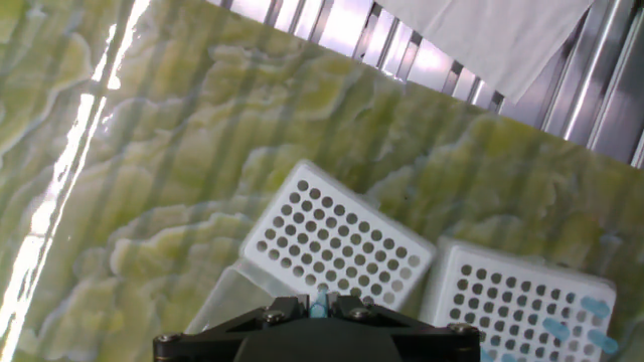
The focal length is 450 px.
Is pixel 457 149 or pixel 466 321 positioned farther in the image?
pixel 457 149

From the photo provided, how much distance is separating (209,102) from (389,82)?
0.149 meters

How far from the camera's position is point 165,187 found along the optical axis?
0.376 m

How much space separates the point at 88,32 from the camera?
380 mm

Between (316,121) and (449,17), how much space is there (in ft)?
0.448

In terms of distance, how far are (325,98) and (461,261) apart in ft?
0.544

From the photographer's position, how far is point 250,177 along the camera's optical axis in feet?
1.227

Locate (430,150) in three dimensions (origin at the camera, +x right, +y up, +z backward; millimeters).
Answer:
(85, 22, -369)

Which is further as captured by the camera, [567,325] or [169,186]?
[169,186]

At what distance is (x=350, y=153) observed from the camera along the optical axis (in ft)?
1.219

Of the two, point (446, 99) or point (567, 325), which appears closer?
point (567, 325)

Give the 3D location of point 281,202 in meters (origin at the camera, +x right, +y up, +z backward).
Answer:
(-0.031, -0.018, -0.318)

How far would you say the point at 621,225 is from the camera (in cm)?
36.3

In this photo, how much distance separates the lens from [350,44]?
1.228ft

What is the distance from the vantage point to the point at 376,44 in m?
0.373

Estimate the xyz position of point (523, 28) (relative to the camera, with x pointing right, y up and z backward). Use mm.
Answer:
(160, 120, -368)

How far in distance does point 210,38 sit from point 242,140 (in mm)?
88

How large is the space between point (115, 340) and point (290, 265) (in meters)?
0.176

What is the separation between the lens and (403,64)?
14.66 inches

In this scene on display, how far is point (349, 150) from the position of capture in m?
0.371

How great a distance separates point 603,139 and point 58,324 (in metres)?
0.470
